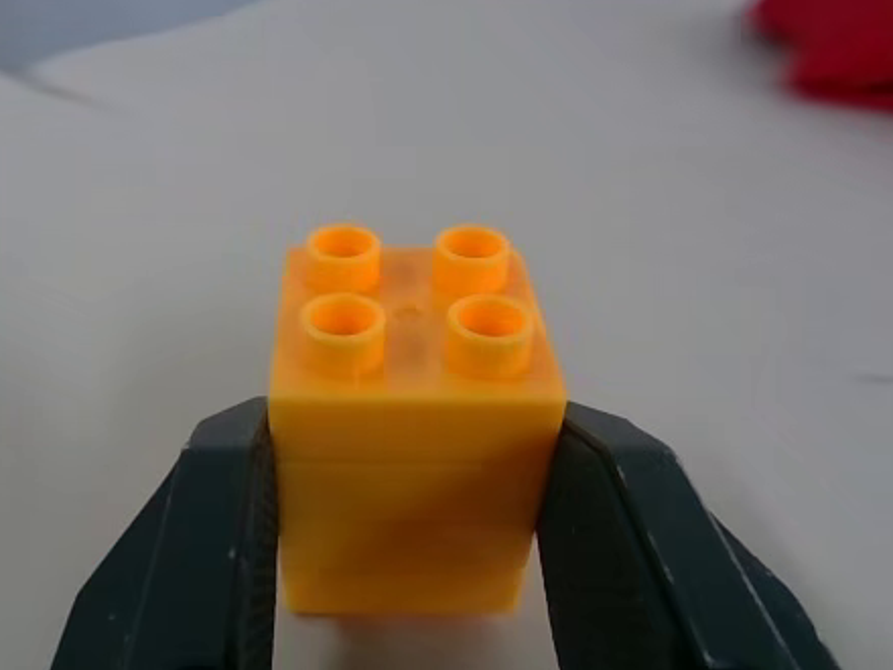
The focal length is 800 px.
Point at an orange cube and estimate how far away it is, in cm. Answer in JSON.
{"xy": [417, 382], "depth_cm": 8.5}
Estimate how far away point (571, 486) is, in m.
0.084
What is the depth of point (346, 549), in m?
0.101
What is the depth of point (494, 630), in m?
0.099
